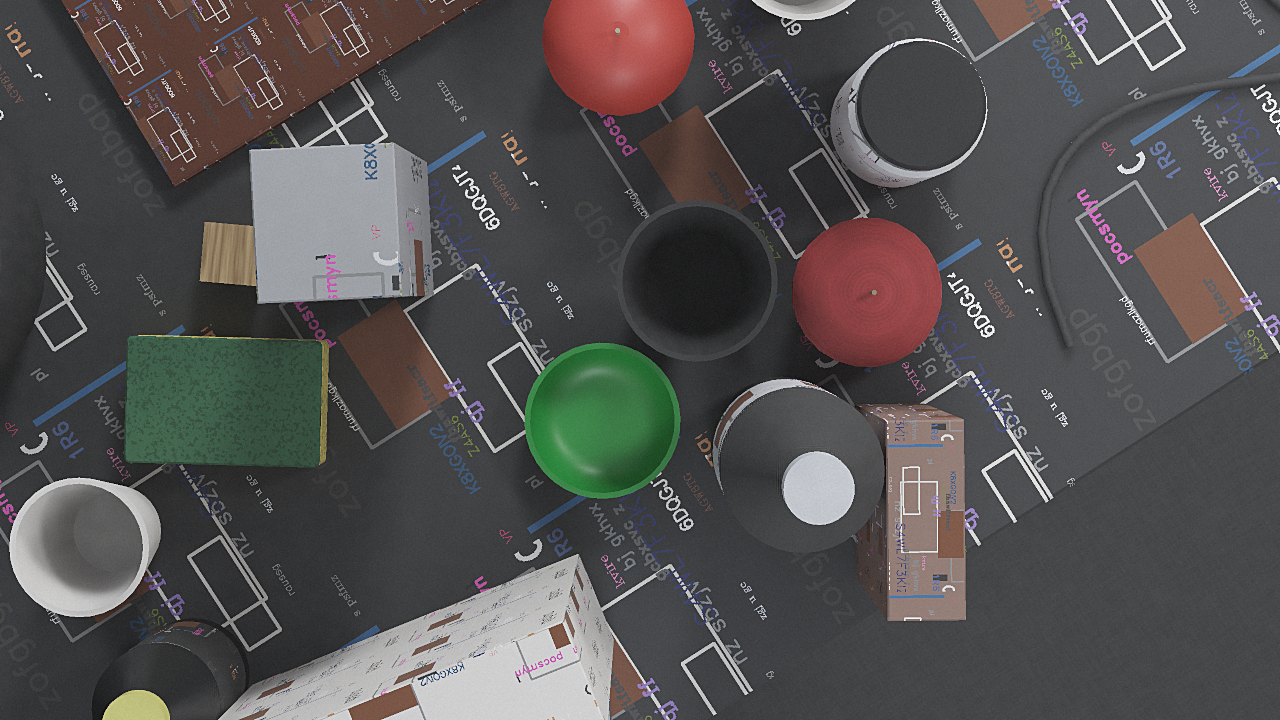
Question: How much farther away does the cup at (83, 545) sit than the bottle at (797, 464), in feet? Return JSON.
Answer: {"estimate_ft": 1.0}

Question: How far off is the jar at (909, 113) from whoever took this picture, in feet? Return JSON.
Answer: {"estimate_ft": 4.2}

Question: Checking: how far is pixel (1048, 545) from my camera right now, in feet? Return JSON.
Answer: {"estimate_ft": 7.3}

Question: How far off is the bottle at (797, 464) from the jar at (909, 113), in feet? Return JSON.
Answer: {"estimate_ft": 0.7}

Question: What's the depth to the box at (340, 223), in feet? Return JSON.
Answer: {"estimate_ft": 4.1}

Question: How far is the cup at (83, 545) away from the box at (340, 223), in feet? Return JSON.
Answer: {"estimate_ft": 1.0}

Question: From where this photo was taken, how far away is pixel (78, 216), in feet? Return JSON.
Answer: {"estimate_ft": 4.7}

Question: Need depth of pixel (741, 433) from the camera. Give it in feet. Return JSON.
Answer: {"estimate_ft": 4.1}

